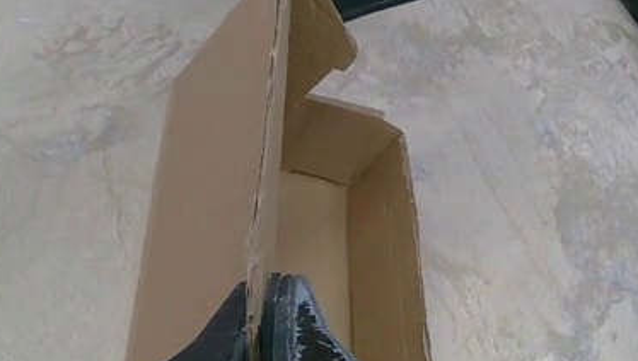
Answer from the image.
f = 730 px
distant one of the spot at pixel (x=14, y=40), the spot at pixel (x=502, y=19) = the spot at pixel (x=502, y=19)
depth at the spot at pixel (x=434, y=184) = 39.8 centimeters
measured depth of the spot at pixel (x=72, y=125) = 34.2 centimeters
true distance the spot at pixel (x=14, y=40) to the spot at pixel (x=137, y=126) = 7.7 centimeters
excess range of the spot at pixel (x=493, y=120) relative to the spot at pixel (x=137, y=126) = 9.2 centimeters
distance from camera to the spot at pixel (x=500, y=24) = 50.7 centimeters
